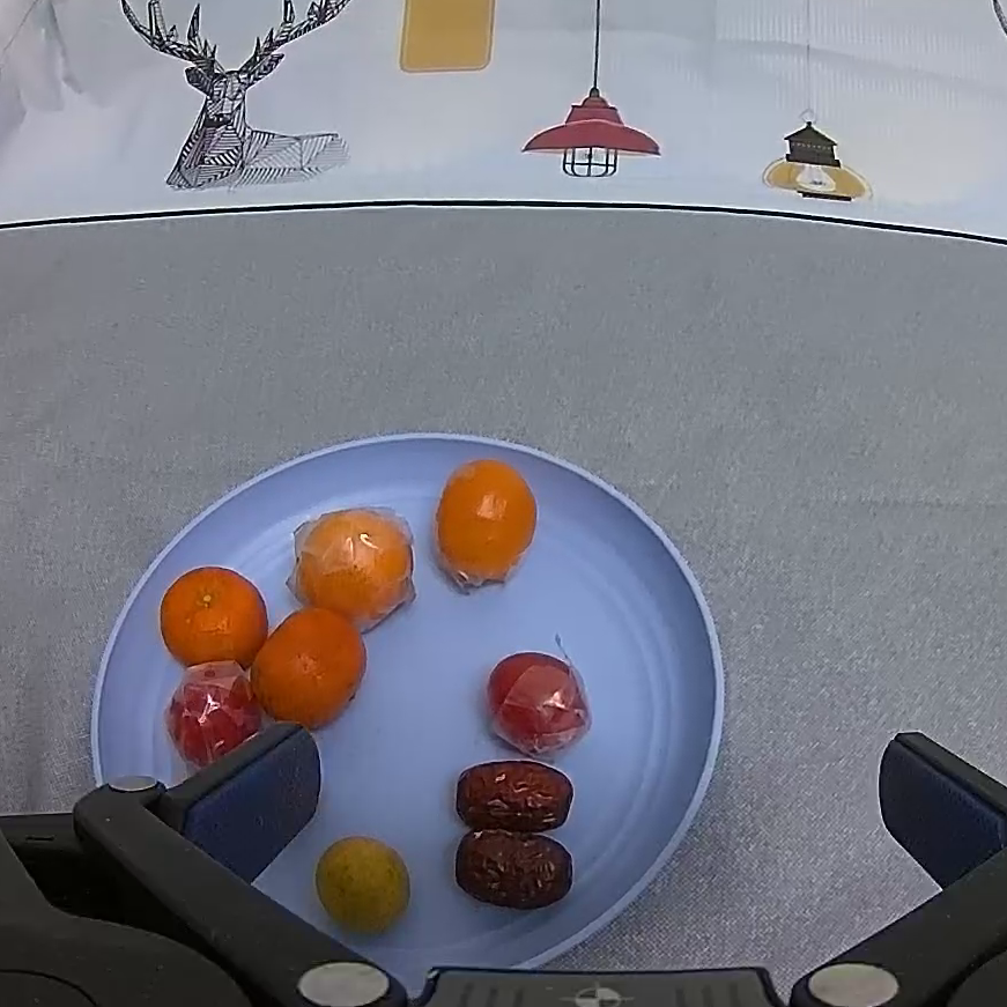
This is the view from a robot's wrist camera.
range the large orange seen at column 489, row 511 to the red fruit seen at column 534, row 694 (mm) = 69
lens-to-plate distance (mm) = 293
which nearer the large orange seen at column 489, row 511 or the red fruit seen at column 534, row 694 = red fruit
